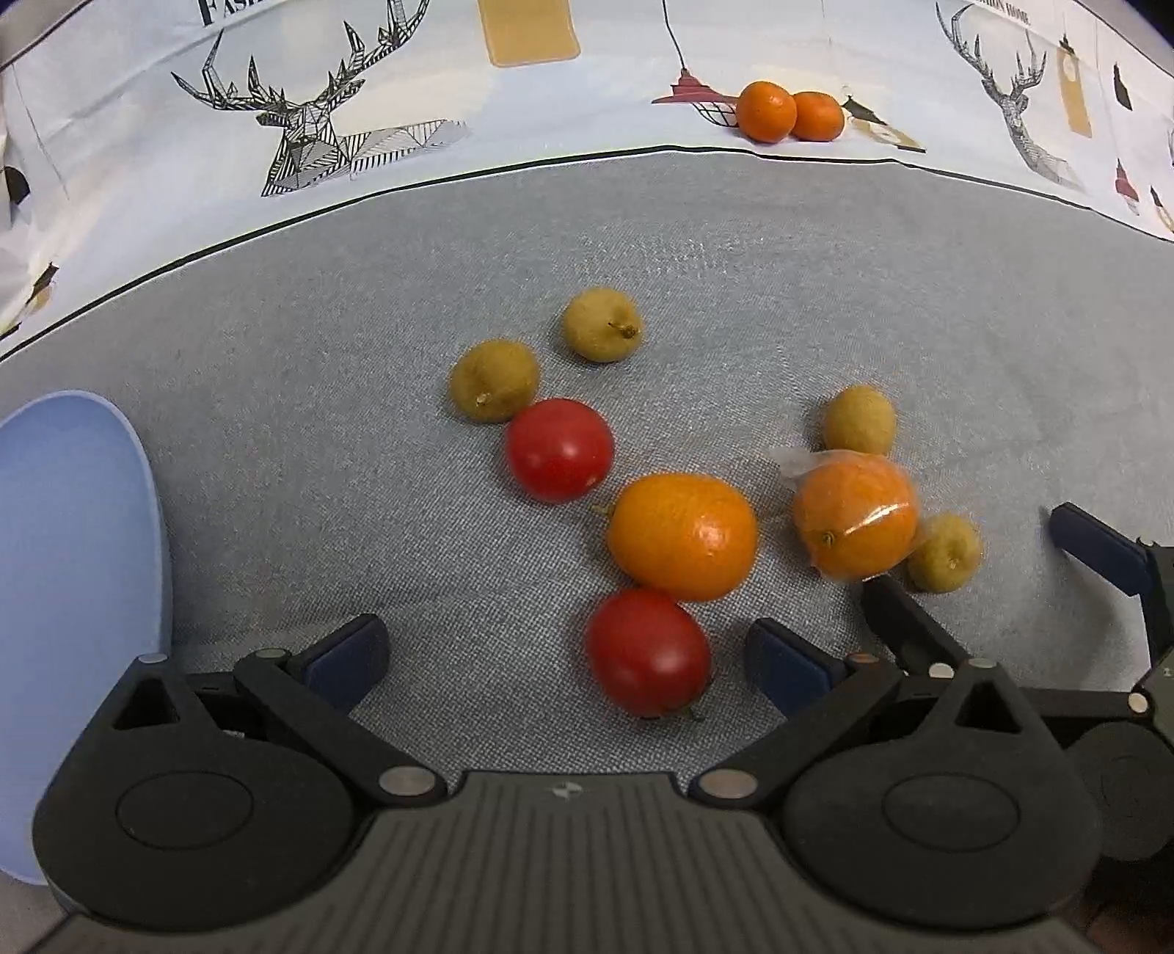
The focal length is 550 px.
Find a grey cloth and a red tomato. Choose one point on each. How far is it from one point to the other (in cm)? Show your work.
Grey cloth: at (279, 372), depth ≈ 18.5 cm
Red tomato: at (560, 448), depth ≈ 15.0 cm
Offset in the image plane ≈ 11.4 cm
Depth offset = 18.5 - 15.0 = 3.5 cm
Straight-line distance = sqrt(offset in the image plane^2 + depth offset^2) = sqrt(11.4^2 + 3.5^2) = 11.9 cm
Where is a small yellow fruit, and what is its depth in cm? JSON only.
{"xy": [947, 555], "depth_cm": 14.0}
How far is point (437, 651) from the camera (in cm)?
14.4
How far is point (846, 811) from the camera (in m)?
0.05
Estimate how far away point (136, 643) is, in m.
0.14
